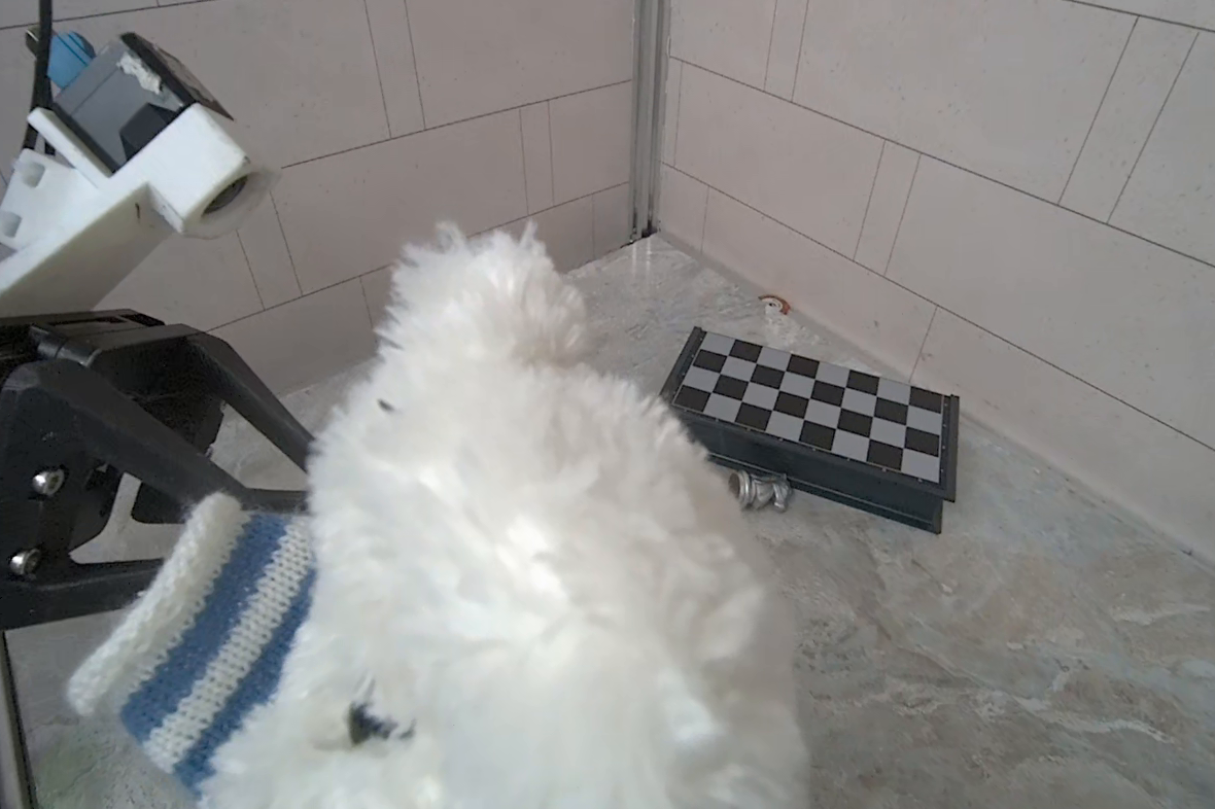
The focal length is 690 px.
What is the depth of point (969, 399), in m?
0.677
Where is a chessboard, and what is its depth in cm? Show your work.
Location: (858, 434)
Opposite edges: (664, 388), (954, 466)
Apparent size = sqrt((954 - 664)**2 + (466 - 388)**2) = 300 px
Real size ~ 24.4 cm
Depth = focal length * real size / apparent size = 690 * 24.4 / 300 = 56.1 cm
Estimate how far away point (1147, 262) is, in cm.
52.3
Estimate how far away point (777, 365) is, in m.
0.642
